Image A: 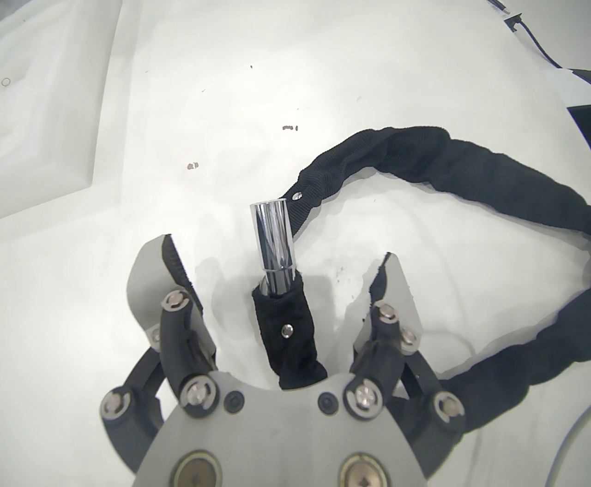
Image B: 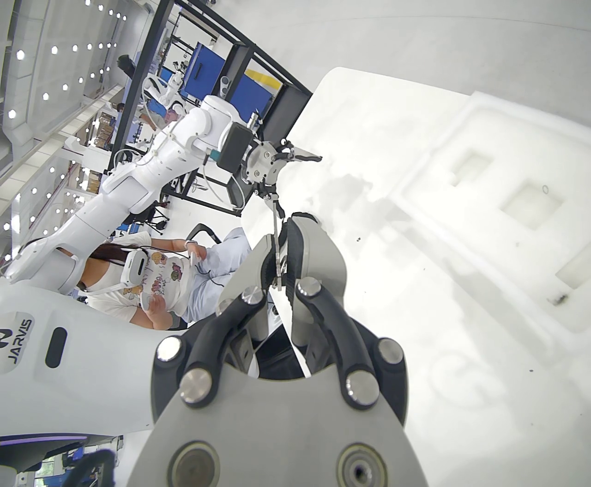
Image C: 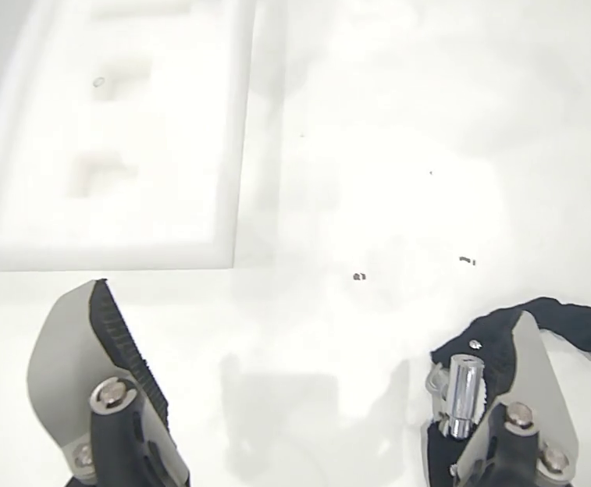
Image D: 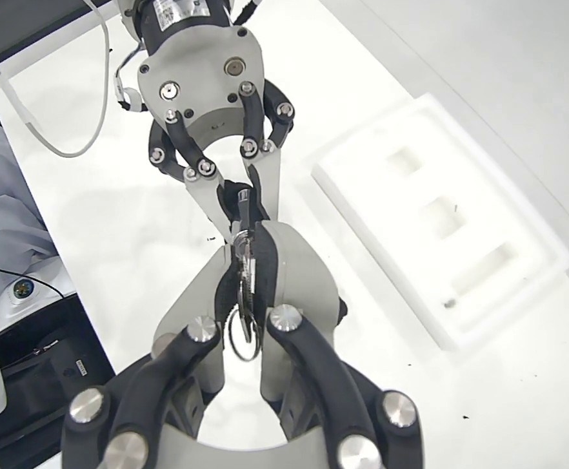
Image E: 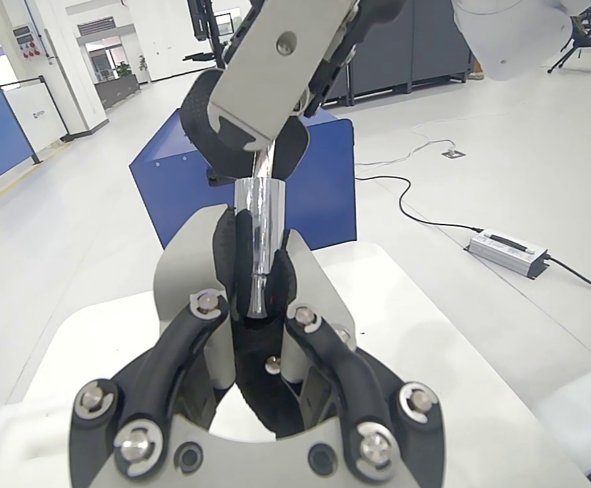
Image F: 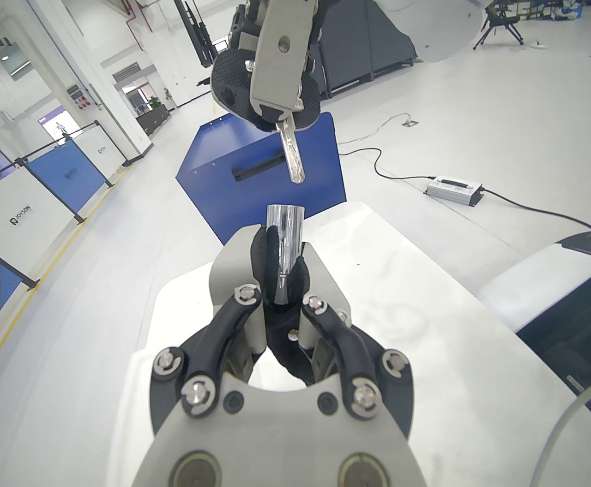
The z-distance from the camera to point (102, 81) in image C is 0.338 metres.
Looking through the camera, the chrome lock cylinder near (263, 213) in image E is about 0.112 metres away.
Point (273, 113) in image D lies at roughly 0.183 metres from the camera.
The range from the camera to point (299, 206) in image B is 0.619 metres.
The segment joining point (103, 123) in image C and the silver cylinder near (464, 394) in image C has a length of 0.331 metres.
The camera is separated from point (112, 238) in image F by 2.552 metres.
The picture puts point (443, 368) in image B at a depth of 0.300 metres.
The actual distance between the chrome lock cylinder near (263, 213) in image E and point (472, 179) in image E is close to 2.331 metres.
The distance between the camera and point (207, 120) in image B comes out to 0.409 metres.
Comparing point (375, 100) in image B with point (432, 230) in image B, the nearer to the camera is point (432, 230) in image B.
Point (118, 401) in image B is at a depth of 0.383 metres.
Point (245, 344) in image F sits 0.083 metres from the camera.
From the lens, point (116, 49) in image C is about 0.351 metres away.
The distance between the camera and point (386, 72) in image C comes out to 0.347 metres.
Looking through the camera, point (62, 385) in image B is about 0.338 metres away.
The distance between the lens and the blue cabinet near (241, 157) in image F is 0.537 metres.
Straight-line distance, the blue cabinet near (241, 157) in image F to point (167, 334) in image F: 0.440 metres.
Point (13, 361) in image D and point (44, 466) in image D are 0.267 metres apart.
